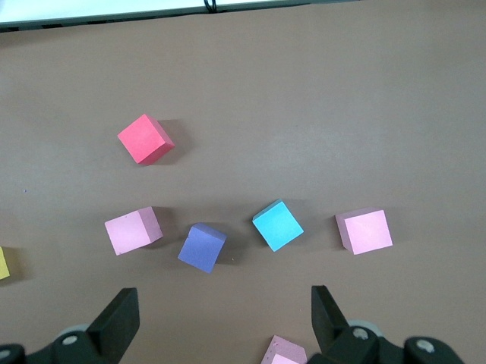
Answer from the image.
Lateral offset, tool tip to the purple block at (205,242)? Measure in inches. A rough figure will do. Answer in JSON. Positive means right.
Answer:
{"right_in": -2}
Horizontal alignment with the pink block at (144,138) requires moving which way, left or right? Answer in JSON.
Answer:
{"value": "left"}
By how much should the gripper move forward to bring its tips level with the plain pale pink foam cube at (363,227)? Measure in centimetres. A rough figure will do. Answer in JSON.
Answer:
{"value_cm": 29}
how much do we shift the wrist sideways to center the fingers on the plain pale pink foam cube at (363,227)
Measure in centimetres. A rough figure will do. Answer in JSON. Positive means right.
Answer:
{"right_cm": 20}
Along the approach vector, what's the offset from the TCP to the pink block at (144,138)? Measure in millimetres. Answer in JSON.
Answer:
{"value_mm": 330}
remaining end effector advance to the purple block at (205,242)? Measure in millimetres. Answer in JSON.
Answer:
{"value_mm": 306}
